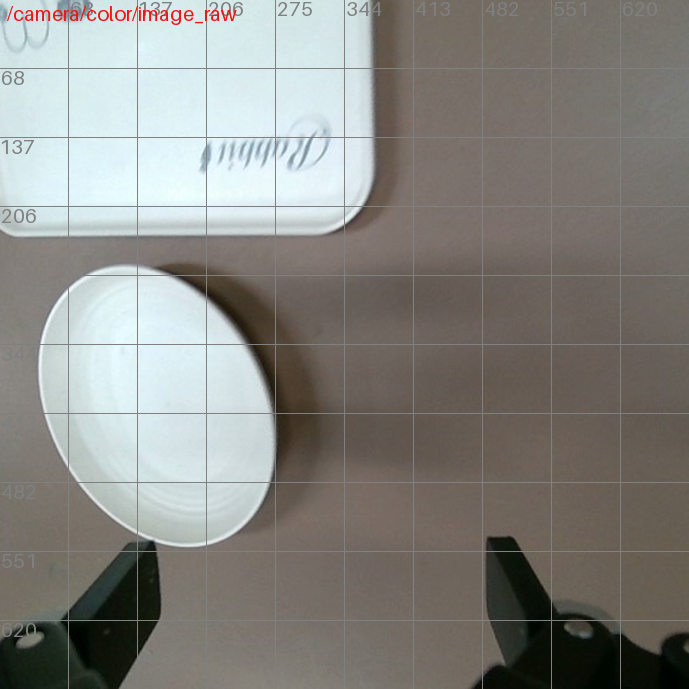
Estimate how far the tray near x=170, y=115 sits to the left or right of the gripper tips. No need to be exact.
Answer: left 102 mm
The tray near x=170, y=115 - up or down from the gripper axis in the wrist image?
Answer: up
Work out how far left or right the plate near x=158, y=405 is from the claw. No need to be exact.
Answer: left 131 mm
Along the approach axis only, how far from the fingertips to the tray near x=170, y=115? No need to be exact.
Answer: approximately 194 mm
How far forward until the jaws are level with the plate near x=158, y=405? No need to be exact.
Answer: approximately 235 mm
